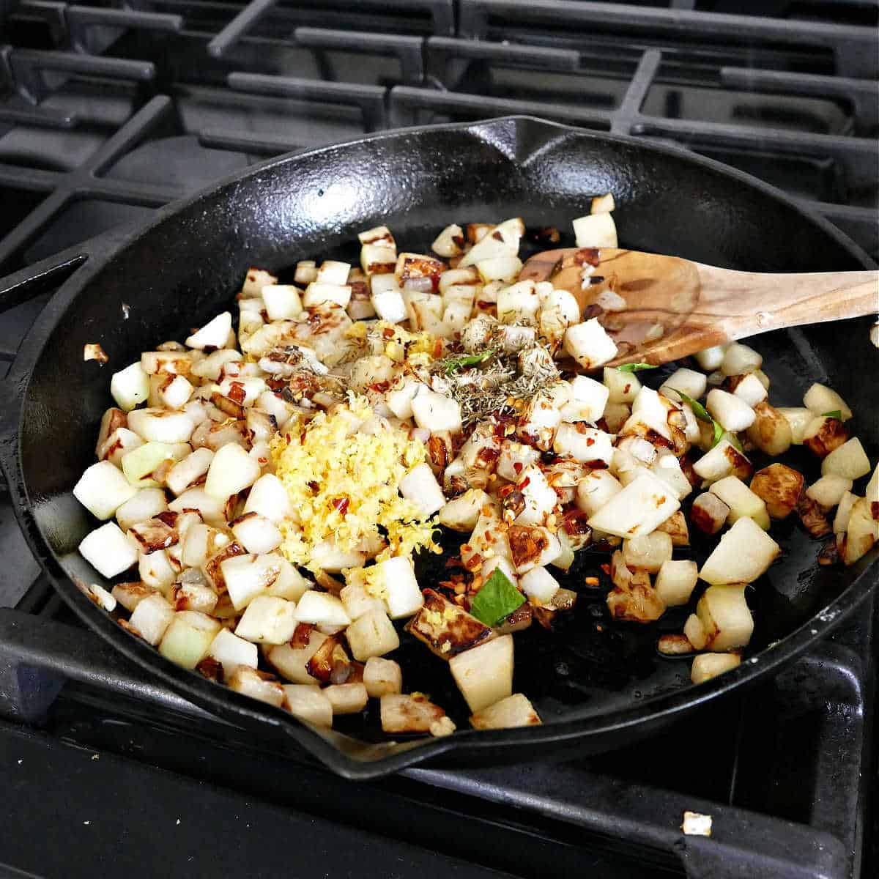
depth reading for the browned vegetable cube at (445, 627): 437mm.
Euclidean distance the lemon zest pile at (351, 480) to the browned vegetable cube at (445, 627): 61mm.
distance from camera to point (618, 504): 460mm.
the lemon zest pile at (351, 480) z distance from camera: 461mm.
